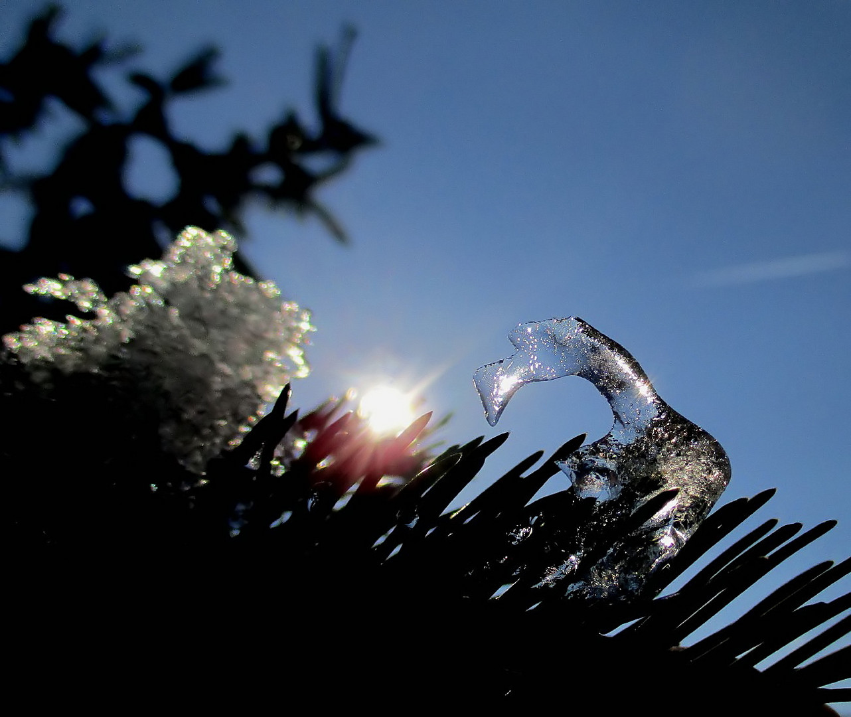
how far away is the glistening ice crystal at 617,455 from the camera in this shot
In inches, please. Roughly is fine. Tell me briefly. The glistening ice crystal at 617,455 sits about 4 inches away.
